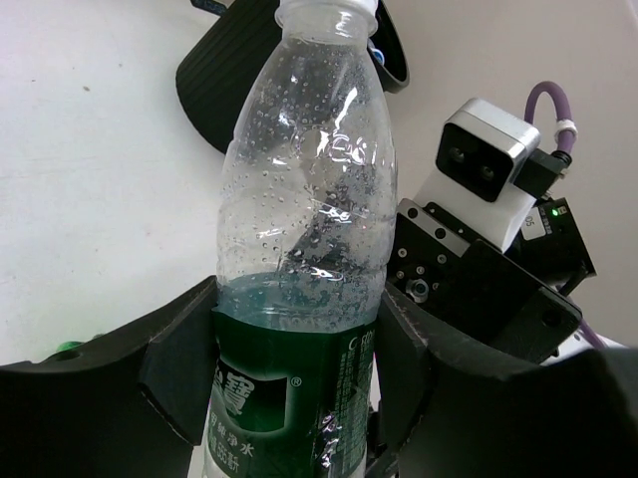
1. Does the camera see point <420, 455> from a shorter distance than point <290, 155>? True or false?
true
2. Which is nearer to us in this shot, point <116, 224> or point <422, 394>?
point <422, 394>
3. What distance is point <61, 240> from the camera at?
0.363 metres
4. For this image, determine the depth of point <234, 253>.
0.123 metres
